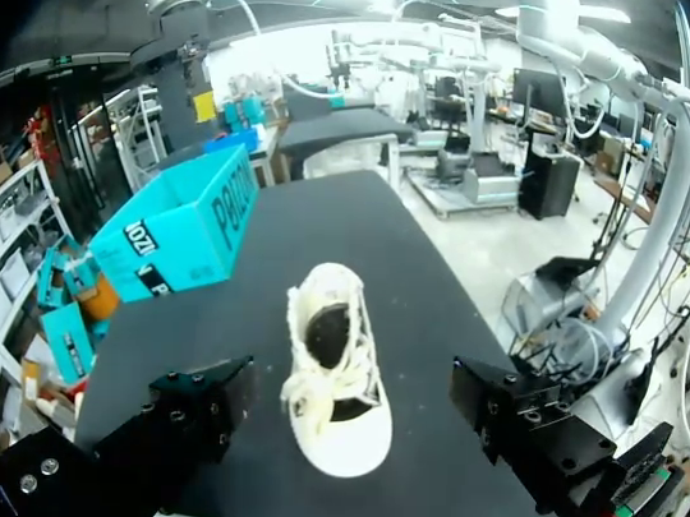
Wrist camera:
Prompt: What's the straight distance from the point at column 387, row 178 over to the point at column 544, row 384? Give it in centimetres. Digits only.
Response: 155.0

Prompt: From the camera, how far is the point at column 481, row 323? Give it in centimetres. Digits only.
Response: 32.7

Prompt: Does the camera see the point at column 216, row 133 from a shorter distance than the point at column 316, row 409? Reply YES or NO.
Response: NO

